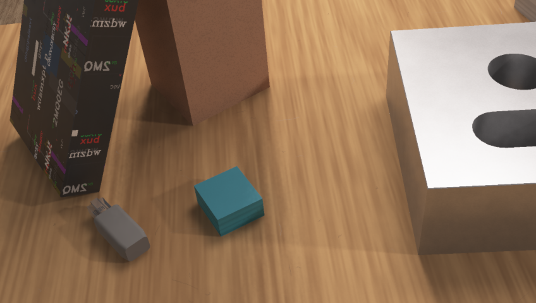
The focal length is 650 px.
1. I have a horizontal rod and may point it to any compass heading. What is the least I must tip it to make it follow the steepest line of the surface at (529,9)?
90°
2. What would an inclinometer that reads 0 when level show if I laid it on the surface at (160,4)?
90°
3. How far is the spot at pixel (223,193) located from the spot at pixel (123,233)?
6.5 centimetres
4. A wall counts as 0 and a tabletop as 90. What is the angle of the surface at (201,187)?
90°
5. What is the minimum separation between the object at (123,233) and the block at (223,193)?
4.0 centimetres
